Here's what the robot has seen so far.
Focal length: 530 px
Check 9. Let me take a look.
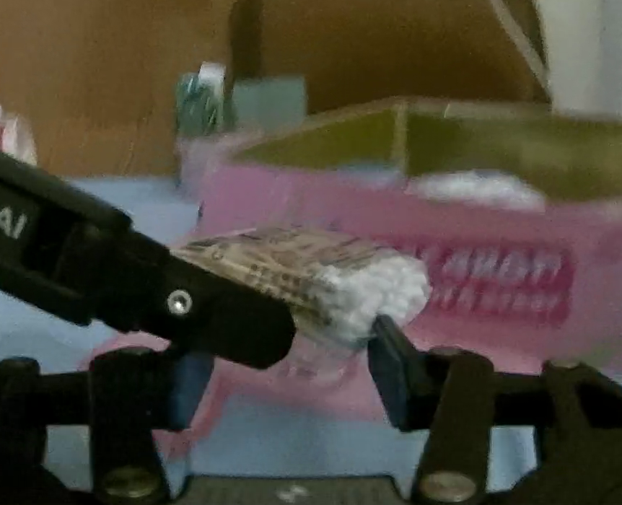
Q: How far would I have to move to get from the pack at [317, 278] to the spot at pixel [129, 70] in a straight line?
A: ~0.554 metres
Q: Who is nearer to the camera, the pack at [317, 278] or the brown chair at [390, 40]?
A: the pack
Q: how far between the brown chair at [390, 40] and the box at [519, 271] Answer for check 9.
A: ~0.421 metres
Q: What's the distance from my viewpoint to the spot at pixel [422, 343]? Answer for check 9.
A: ~0.238 metres
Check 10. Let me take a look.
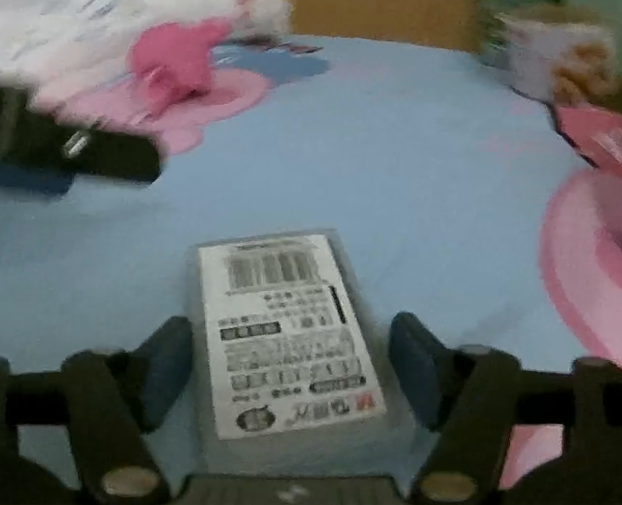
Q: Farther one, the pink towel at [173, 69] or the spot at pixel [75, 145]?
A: the pink towel at [173, 69]
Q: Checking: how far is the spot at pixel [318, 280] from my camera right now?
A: ~0.169 metres
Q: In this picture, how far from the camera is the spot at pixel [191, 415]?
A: ~0.143 metres
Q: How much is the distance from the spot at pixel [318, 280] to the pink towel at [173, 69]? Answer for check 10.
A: ~0.206 metres
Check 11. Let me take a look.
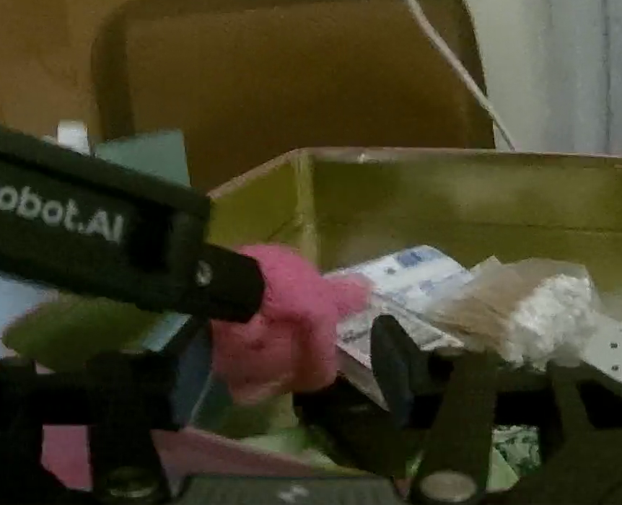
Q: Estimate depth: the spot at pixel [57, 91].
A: ~0.464 metres
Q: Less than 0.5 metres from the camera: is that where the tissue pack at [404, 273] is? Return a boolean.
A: true
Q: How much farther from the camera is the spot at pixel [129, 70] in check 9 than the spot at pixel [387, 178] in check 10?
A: 0.355 metres
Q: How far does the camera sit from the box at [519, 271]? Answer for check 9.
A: ~0.209 metres
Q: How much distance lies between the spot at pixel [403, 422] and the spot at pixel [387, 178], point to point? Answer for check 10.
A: ~0.135 metres
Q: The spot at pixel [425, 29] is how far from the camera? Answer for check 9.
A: ~0.549 metres
